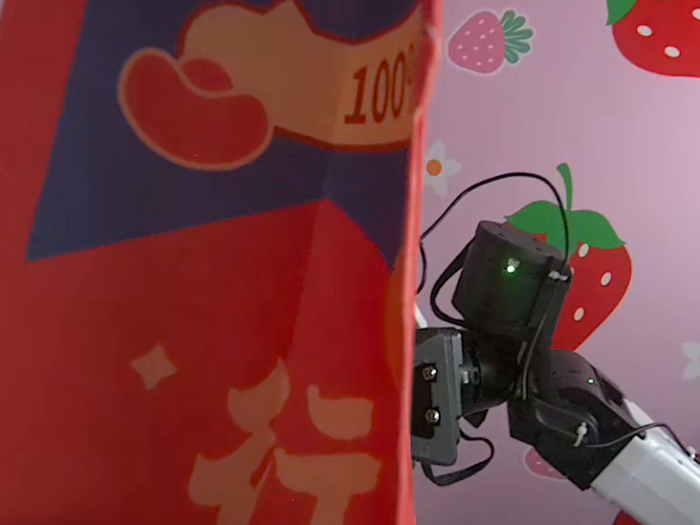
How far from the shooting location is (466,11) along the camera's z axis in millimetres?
692

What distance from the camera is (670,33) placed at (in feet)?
2.075

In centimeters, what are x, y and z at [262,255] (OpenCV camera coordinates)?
(-1.7, -0.2, 13.1)

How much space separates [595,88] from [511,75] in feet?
0.302

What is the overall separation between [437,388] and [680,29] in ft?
1.623

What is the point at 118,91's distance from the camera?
0.123 metres

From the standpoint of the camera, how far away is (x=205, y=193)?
12.7 cm

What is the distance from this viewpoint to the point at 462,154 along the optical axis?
724mm

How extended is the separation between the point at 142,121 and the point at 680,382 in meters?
0.731

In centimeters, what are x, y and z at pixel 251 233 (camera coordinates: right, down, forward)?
(-1.9, -0.6, 13.0)

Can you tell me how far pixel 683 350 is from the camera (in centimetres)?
69.8

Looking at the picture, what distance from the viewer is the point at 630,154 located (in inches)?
26.34

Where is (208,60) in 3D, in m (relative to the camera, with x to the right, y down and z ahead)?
(-0.027, -0.037, 0.126)

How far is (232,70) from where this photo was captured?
128mm

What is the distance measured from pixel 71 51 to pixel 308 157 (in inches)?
1.84

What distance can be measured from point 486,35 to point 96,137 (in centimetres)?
64.0

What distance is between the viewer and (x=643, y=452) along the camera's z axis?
1.346 feet
